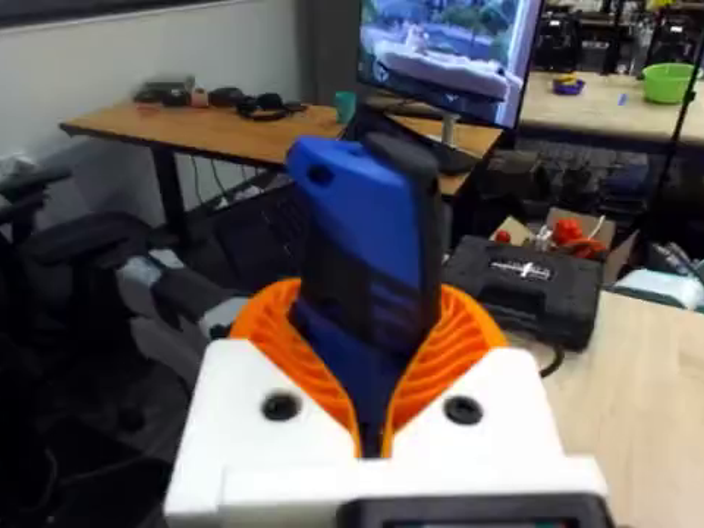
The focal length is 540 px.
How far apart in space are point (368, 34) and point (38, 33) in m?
1.471

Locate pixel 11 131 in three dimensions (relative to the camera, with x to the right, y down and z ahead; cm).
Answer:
(-143.6, -56.0, 225.3)

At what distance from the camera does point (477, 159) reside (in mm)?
1687

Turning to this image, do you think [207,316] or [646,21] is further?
[646,21]

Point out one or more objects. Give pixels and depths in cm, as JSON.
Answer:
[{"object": "black tool case", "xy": [522, 286], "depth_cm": 81.4}, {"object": "monitor", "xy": [443, 59], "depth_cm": 157.6}, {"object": "wooden desk", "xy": [216, 131], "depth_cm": 209.5}]

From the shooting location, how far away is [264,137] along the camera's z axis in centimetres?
202.3

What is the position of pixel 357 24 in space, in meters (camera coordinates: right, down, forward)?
(0.033, -1.556, 3.453)

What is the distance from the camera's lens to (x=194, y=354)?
0.545 m

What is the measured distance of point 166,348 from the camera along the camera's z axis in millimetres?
589

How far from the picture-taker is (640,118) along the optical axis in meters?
2.117

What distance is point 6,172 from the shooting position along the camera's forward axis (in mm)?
2275

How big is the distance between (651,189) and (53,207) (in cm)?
291.3

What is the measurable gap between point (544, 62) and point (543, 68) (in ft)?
0.126

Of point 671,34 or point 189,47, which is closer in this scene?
point 671,34

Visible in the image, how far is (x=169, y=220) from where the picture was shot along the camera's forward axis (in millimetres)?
2933

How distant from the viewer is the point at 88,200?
266.3 centimetres

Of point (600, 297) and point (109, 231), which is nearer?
point (600, 297)

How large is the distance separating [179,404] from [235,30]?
2254 mm
